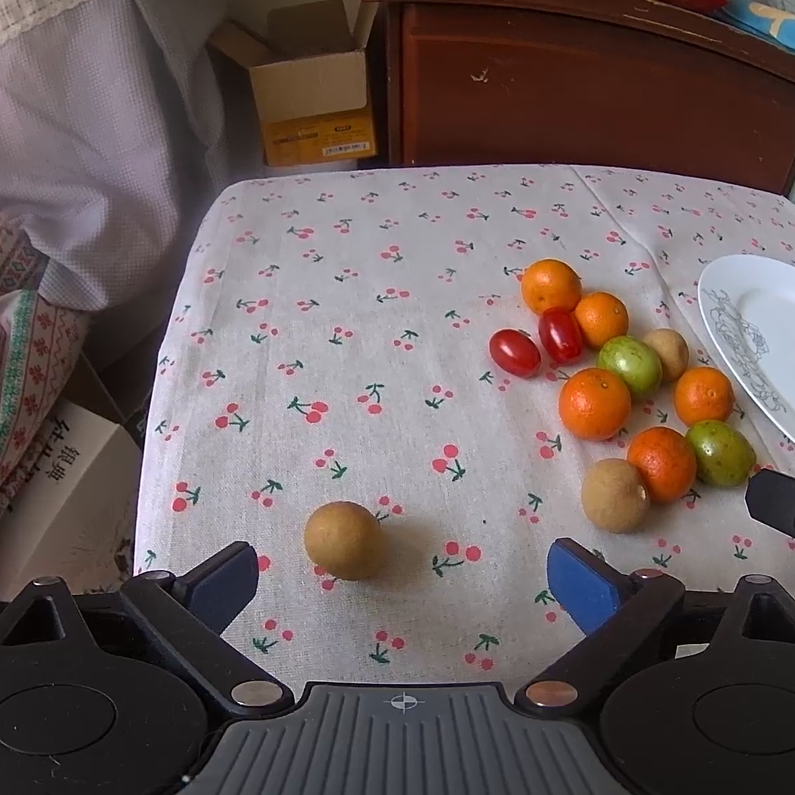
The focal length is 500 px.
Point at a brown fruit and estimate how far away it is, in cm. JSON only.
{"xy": [343, 535], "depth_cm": 16.4}
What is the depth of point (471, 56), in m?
0.324
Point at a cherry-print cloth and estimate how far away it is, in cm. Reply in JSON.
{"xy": [324, 365], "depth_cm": 24.0}
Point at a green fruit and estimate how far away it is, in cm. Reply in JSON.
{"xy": [725, 453], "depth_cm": 18.7}
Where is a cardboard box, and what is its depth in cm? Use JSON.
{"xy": [309, 76], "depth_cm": 42.7}
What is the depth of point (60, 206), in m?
0.361
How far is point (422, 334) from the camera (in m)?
0.254
